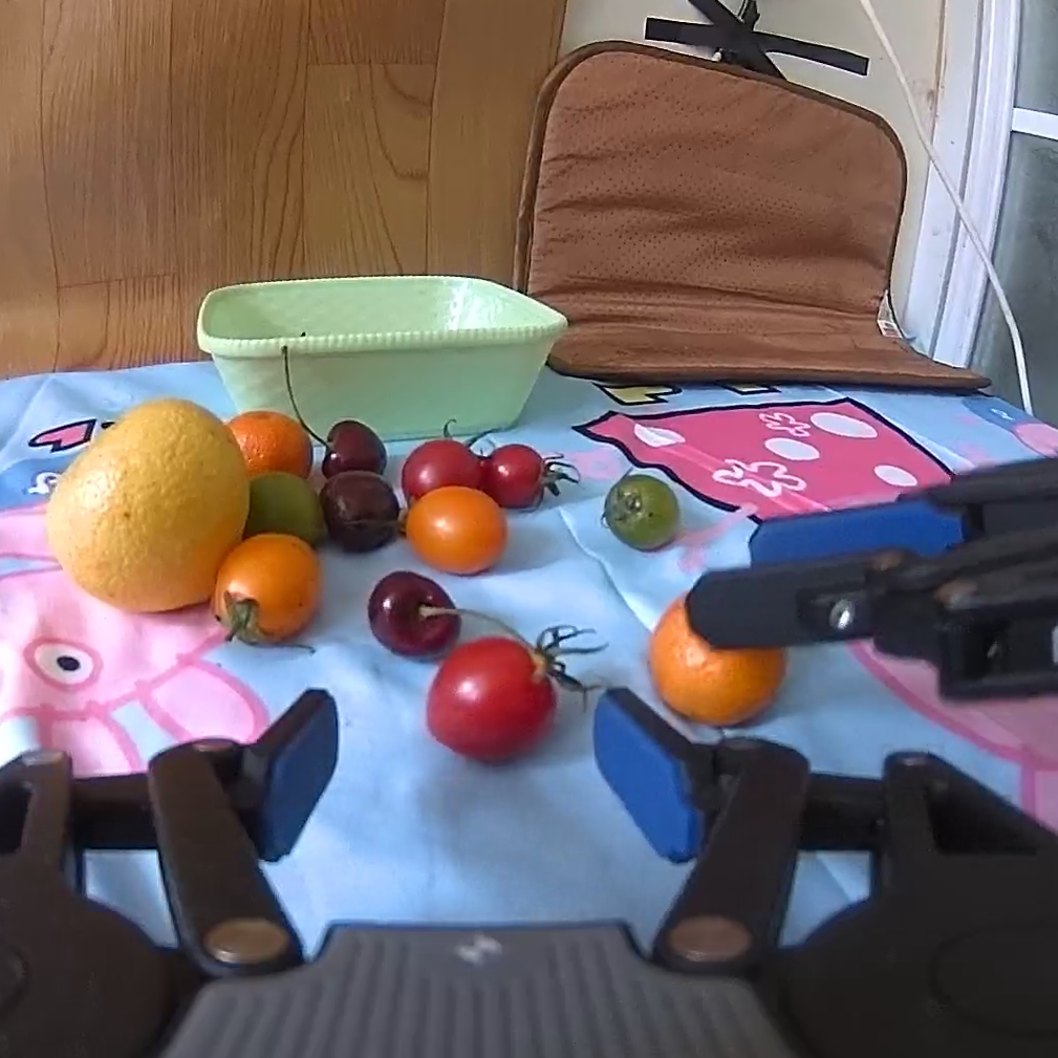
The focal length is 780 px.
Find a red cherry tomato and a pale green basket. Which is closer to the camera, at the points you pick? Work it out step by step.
Red cherry tomato: at (437, 463), depth ≈ 28.3 cm
Pale green basket: at (396, 354), depth ≈ 32.8 cm
Compare the depths: 28.3 < 32.8
Answer: red cherry tomato
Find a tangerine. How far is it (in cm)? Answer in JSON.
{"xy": [711, 686], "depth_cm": 19.0}
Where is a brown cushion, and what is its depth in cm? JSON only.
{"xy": [711, 217], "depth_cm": 56.9}
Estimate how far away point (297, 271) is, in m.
0.524
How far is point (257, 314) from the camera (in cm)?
45.1
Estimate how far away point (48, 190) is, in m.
0.432
